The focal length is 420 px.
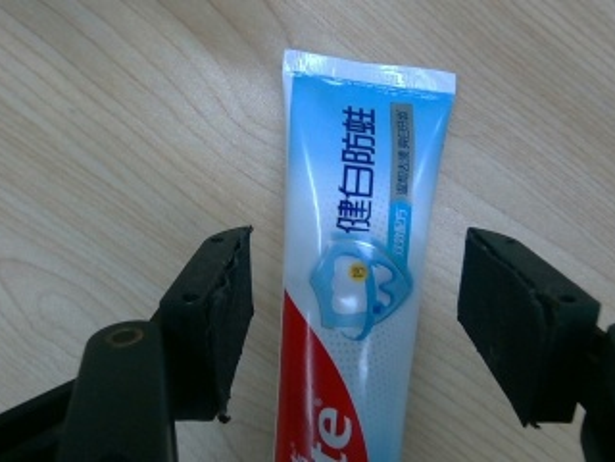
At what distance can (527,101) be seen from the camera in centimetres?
14.5

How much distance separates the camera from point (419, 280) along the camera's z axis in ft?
0.43

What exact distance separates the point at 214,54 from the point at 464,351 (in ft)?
0.45

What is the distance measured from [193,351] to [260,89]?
0.340ft

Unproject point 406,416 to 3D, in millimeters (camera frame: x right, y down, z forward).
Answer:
(36, 67, 149)

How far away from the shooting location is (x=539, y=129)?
14.5cm

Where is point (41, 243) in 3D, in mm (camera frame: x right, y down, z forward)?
(-93, 4, 149)

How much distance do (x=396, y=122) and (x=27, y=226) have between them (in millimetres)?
132

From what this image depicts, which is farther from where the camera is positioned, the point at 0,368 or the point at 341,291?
the point at 0,368

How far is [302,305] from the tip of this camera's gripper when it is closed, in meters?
0.02

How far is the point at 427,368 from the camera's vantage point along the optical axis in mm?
148

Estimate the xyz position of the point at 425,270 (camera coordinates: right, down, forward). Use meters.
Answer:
(0.042, 0.014, 0.147)

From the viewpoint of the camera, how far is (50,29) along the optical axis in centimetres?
14.8

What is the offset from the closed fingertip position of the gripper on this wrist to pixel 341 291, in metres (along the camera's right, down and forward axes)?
(-0.002, 0.011, 0.010)

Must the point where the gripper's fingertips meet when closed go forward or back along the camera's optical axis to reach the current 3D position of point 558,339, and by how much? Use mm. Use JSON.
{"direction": "back", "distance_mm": 45}

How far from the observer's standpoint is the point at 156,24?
14.7cm

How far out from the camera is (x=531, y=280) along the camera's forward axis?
2.89 inches

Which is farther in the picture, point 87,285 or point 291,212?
point 87,285

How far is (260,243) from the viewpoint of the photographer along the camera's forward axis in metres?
0.15

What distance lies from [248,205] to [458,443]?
4.49 inches

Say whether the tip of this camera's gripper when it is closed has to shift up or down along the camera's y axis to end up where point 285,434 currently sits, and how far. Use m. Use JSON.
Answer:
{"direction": "down", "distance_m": 0.053}

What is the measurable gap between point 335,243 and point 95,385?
78 mm

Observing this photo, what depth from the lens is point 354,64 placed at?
138 mm

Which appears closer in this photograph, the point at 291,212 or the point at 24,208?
the point at 291,212
